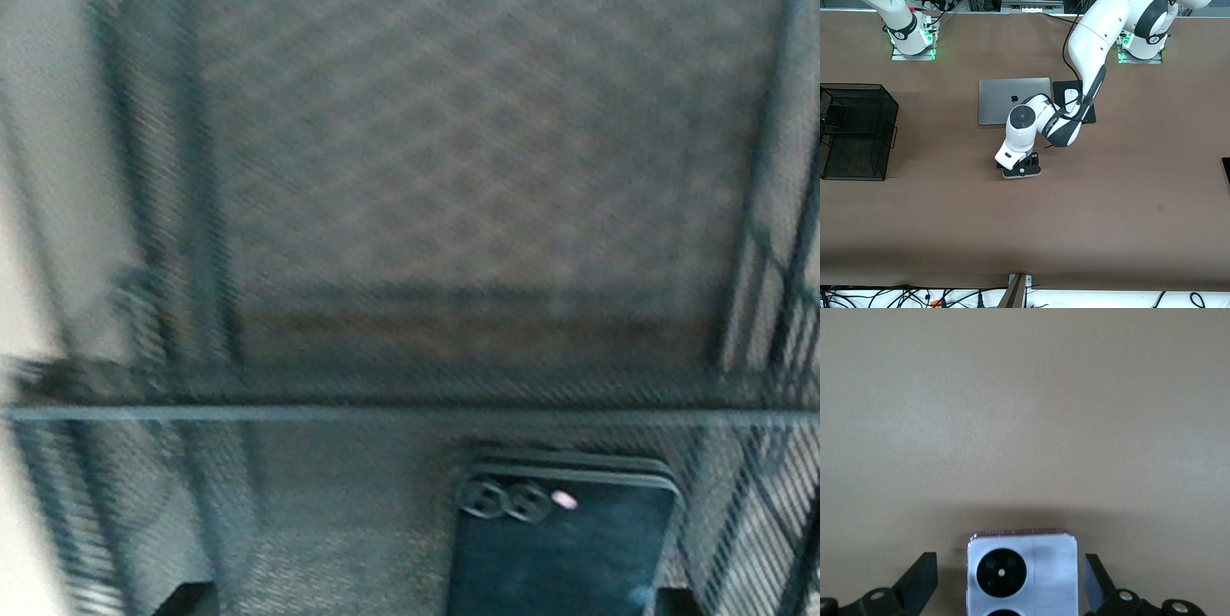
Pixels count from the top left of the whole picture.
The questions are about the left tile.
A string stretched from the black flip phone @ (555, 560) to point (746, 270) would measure 16.6 cm.
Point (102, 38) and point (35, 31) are 3.5 cm apart.
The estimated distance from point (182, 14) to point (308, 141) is 6.6 cm.
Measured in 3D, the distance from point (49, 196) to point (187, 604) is 13.6 cm.
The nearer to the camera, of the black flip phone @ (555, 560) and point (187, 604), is point (187, 604).
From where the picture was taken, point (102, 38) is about 25.0 cm away.
